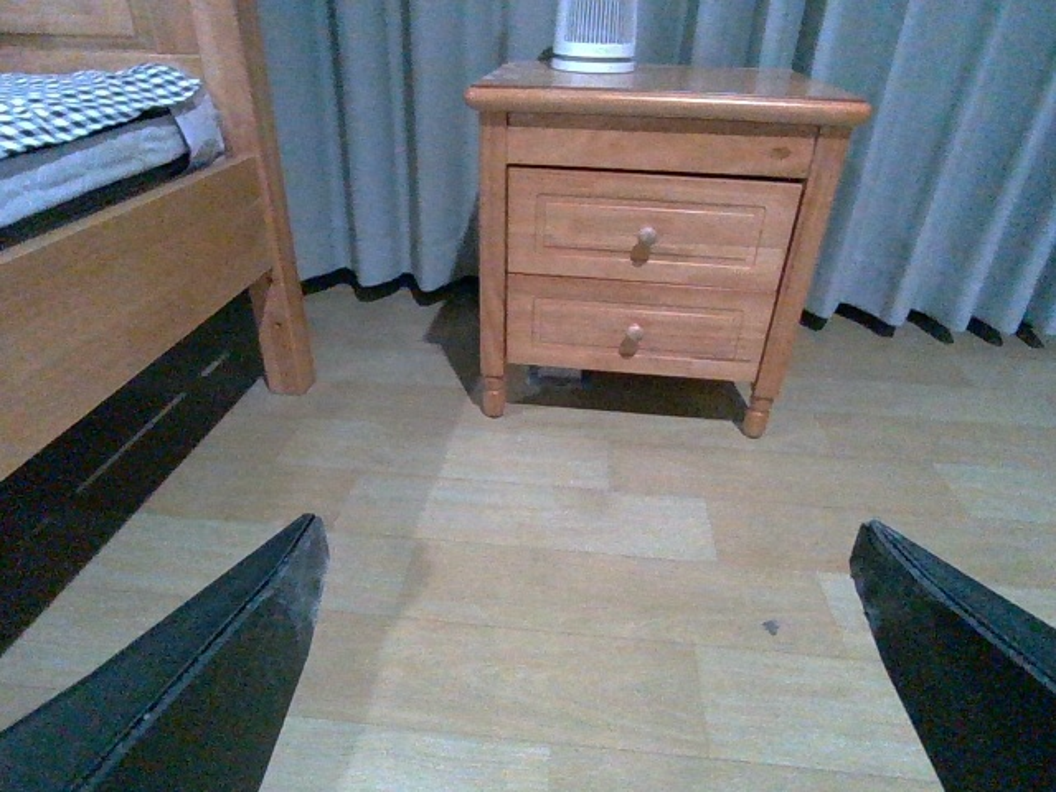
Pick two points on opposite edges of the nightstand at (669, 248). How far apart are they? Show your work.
True span ≈ 42.8 cm
Edge pixels: (481, 238), (815, 256)
Span in pixels = √((815 − 481)² + (256 − 238)²) = 334 px
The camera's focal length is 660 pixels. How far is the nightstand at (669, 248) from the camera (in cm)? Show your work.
Depth = focal length × true span / span in pixels = 660 × 42.8 / 334 = 84.6 cm
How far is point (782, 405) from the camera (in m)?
1.099
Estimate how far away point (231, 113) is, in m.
0.803
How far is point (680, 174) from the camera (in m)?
0.812
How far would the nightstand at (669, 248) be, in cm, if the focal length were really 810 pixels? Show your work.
Depth = focal length × true span / span in pixels = 810 × 42.8 / 334 = 103.8 cm
